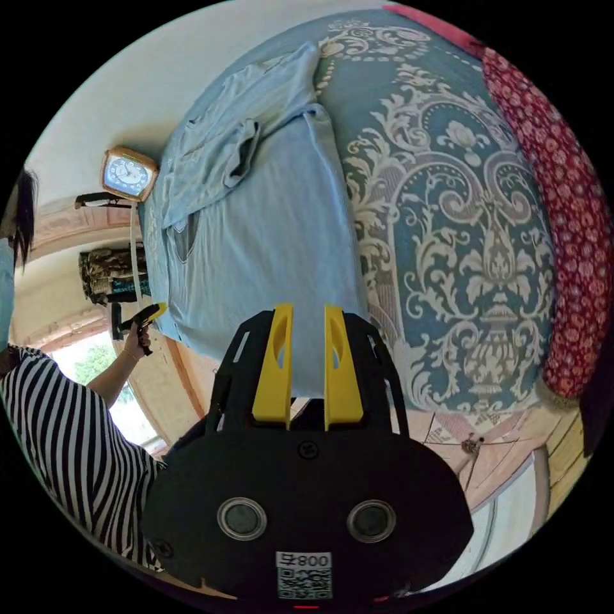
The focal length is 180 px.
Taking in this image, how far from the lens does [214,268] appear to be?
0.411m

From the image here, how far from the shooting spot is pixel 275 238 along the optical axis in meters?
0.281

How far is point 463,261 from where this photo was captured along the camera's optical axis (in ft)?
0.422

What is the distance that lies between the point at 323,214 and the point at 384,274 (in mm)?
119

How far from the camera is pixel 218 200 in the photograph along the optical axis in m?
0.343

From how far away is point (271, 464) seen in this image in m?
0.040

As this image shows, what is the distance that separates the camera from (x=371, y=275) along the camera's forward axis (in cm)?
18.9

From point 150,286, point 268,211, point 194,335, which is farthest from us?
point 150,286

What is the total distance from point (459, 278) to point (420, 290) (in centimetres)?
4.2

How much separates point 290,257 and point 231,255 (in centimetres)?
16.8

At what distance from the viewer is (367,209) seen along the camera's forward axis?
17.4 centimetres

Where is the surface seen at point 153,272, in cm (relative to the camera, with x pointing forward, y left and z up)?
(80.4, 94.1, 23.5)

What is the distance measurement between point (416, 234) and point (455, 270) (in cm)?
5.2

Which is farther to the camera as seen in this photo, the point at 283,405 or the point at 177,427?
the point at 177,427

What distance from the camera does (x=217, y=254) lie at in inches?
15.40

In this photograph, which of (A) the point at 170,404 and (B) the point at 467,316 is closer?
(B) the point at 467,316

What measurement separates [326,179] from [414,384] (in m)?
0.283

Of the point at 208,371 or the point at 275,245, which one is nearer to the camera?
the point at 275,245

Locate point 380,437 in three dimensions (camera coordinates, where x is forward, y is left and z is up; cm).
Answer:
(4.8, -2.3, -4.1)

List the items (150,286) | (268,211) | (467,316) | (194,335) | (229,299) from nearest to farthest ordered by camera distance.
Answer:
(467,316) < (268,211) < (229,299) < (194,335) < (150,286)

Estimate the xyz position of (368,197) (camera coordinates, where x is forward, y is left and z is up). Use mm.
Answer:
(169, -64, 126)

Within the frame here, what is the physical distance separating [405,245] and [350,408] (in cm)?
16.3

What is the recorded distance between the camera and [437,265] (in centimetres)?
14.5
